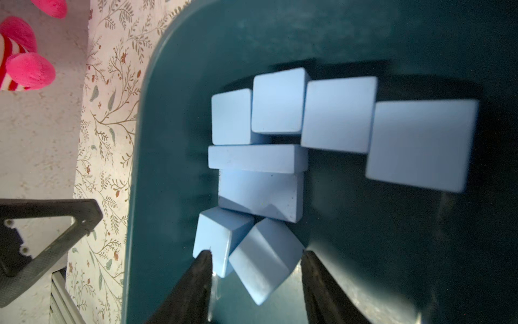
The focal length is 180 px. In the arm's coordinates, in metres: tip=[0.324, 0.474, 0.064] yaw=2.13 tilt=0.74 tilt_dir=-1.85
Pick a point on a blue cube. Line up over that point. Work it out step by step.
Blue cube: pixel (265, 258)
Spot straight below the gripper: (261, 259)
Gap right in the image ≈ 0.001 m
Gap up in the image ≈ 0.000 m
Image right, in the arm's axes = (cos(yaw), sin(yaw)) = (cos(2.13), sin(2.13)) = (-0.531, 0.848)
Image up, in the arm's axes = (-sin(yaw), cos(yaw)) = (-0.848, -0.531)
Move = gap right · image right + gap up · image up = 0.001 · (-0.531, 0.848) + 0.000 · (-0.848, -0.531) = (-0.001, 0.001) m
Goal = tip + move = (0.324, 0.474) + (-0.001, 0.001) = (0.323, 0.475) m
Distance to move = √((-0.001)² + 0.001²) = 0.001 m
Lined up to begin with (within 0.02 m)? 0.001 < 0.02, so yes
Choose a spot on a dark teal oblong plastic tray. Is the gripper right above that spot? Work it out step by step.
Dark teal oblong plastic tray: pixel (416, 250)
Spot straight below the gripper: (261, 259)
Gap right in the image ≈ 0.069 m
Gap up in the image ≈ 0.007 m
Image right, in the arm's axes = (cos(yaw), sin(yaw)) = (cos(2.13), sin(2.13)) = (-0.531, 0.848)
Image up, in the arm's axes = (-sin(yaw), cos(yaw)) = (-0.848, -0.531)
Move = gap right · image right + gap up · image up = 0.069 · (-0.531, 0.848) + 0.007 · (-0.848, -0.531) = (-0.043, 0.055) m
Goal = tip + move = (0.324, 0.474) + (-0.043, 0.055) = (0.281, 0.529) m
Distance to move = √((-0.043)² + 0.055²) = 0.070 m
Lined up (within 0.02 m)? 0.070 ≥ 0.02, so no
